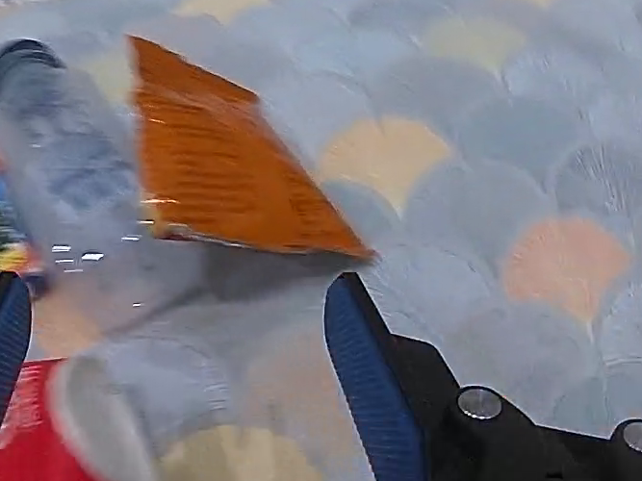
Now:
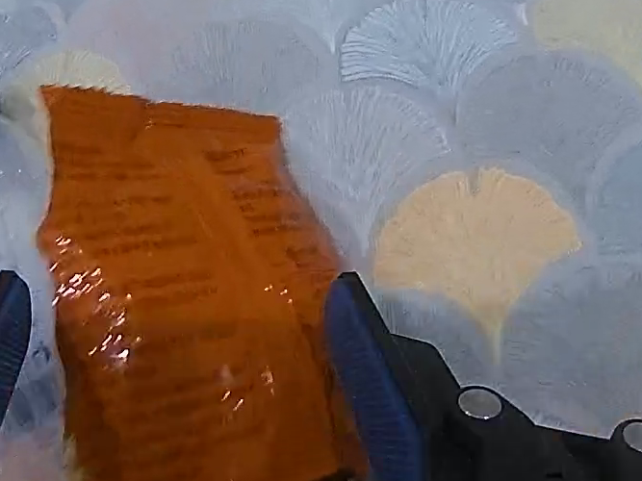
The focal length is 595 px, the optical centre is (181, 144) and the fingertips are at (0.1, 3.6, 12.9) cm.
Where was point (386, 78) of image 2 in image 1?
[331, 73]
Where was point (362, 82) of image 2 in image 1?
[314, 76]
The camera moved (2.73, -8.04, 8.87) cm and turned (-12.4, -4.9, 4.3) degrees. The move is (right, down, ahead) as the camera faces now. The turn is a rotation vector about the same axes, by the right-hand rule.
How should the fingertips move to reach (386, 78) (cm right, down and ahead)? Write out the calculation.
Match in image 1: (331, 73)
Lens distortion: small
Without the rotation = (331, 73) rotated by (12.4, 4.9, -4.3) degrees = (385, -81)
Disparity in y = -81 - 78 = -159 px
Pixels from centre = -81 - 144 = -225 px
Depth = (focal length × move down - pixels from centre × move ahead) / disparity = (595 × (-8.04) - (-225) × 8.87) / (-159) = (-4783.8 - (-1995.75)) / (-159) = -2788.05 / (-159) = 17.5 cm
Right of the camera ≈ 6.3 cm
Down from the camera ≈ -2.0 cm
Offset = (right, down, depth) - fingertips = (6.3, -2.0, 17.5) - (0.1, 3.6, 12.9) = (6.2, -5.6, 4.6) cm
Would closing now pinch that exact spot? no
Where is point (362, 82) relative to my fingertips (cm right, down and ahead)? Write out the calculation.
Match in image 1: (314, 76)
Lens distortion: small
Without the rotation = (314, 76) rotated by (12.4, 4.9, -4.3) degrees = (366, -76)
Disparity in y = -76 - 82 = -158 px
Pixels from centre = -76 - 144 = -220 px
Depth = (focal length × move down - pixels from centre × move ahead) / disparity = (595 × (-8.04) - (-220) × 8.87) / (-158) = (-4783.8 - (-1951.4)) / (-158) = -2832.4 / (-158) = 17.9 cm
Right of the camera ≈ 5.6 cm
Down from the camera ≈ -1.9 cm
Offset = (right, down, depth) - fingertips = (5.6, -1.9, 17.9) - (0.1, 3.6, 12.9) = (5.5, -5.5, 5.0) cm
Would closing now pinch that exact spot? no
